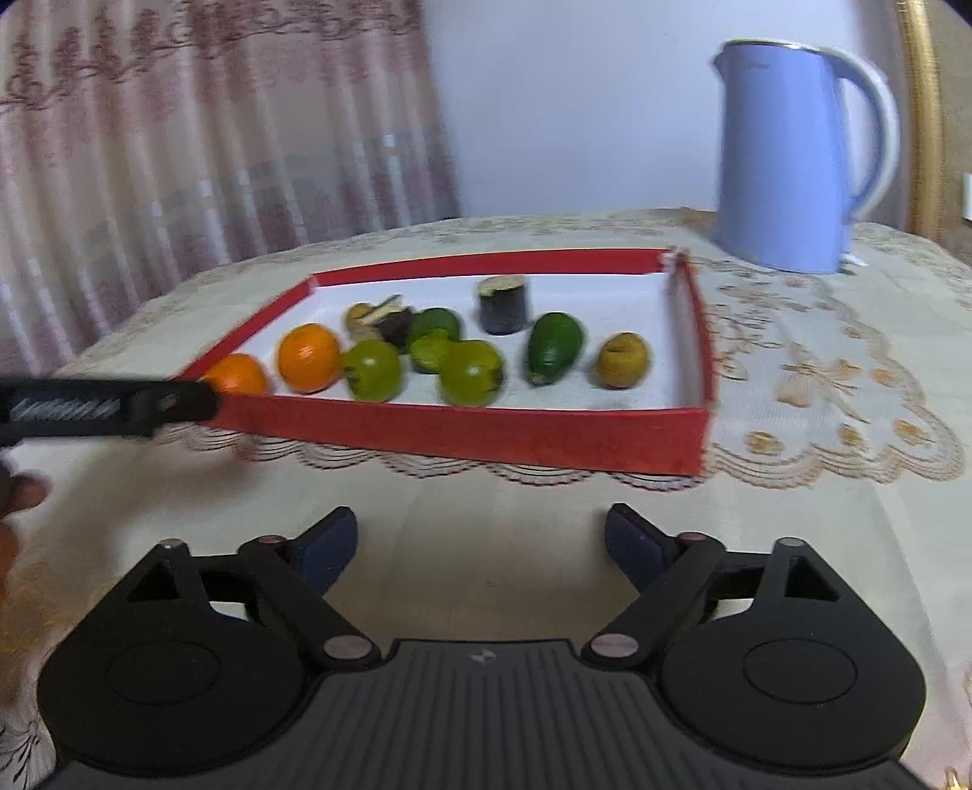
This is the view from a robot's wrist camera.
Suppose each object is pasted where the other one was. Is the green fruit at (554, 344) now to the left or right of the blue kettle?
right
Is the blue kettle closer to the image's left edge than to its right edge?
no
